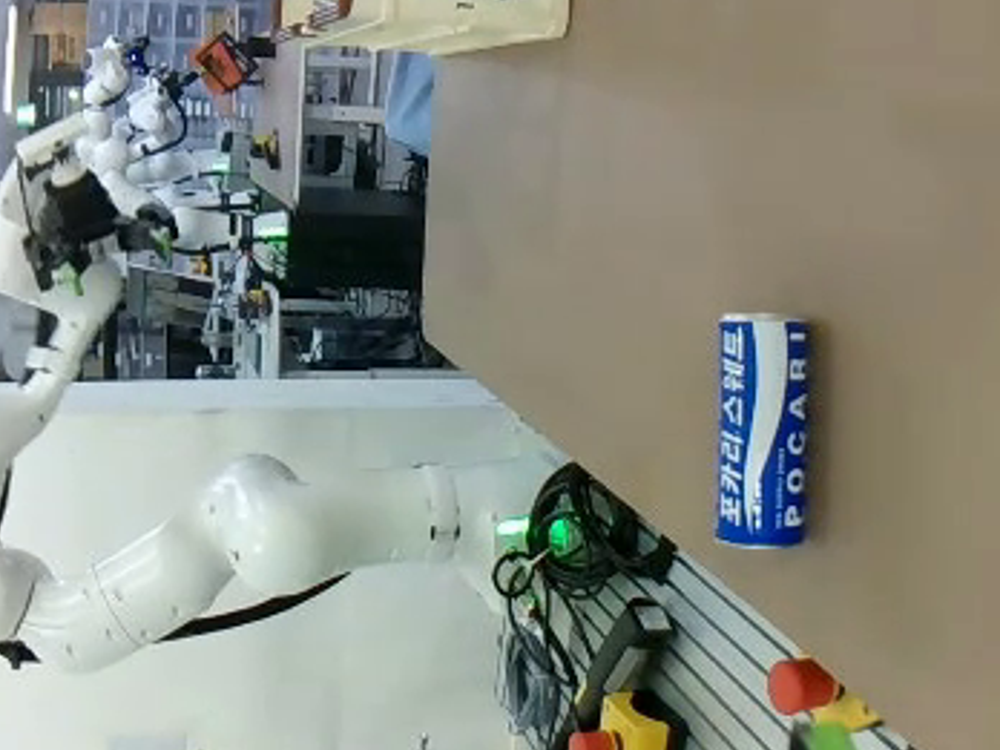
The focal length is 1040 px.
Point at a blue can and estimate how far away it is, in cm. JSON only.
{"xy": [765, 435], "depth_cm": 56.4}
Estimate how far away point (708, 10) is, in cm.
65.6
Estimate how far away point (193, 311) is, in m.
3.91
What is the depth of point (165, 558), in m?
1.06
